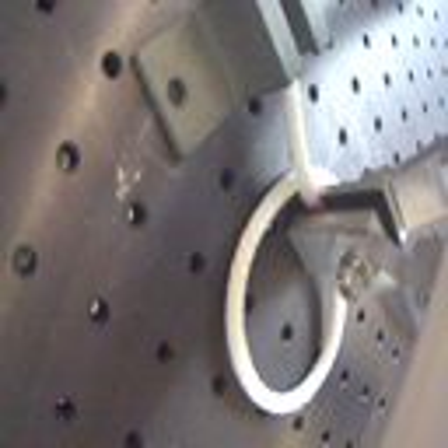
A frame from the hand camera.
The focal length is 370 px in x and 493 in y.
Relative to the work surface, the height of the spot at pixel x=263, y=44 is 1 in.
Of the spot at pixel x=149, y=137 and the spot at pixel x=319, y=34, the spot at pixel x=319, y=34 is higher.
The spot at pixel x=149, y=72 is 0 in above the work surface.
